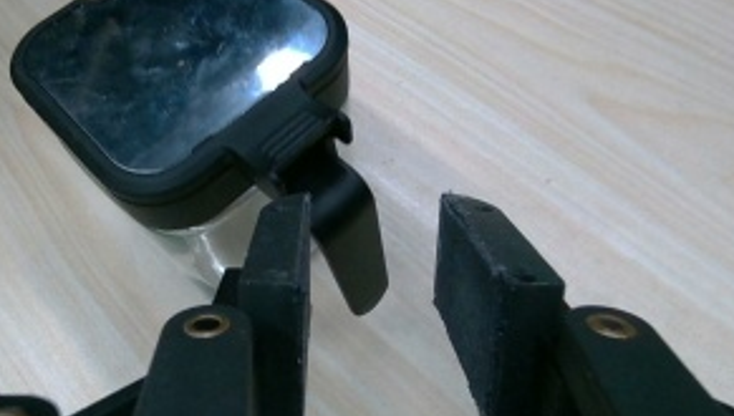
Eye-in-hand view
In this picture, how far from the camera is the surface at (397, 177)? Roughly is fine.
22 cm
How far are the surface at (397, 177) and the surface at (248, 147) from each other? Roughly is fine.
11 cm
Say which is more distant from the camera: the surface at (112, 84) or the surface at (525, 202).
the surface at (525, 202)
which one is more distant the surface at (616, 28) or the surface at (180, 175)
the surface at (616, 28)
Please give distance of the surface at (525, 202) from the surface at (180, 175). Roughly is fine.
14 cm
Any idea how far the surface at (112, 84) is from the surface at (616, 28)? Roughly is fine.
22 cm
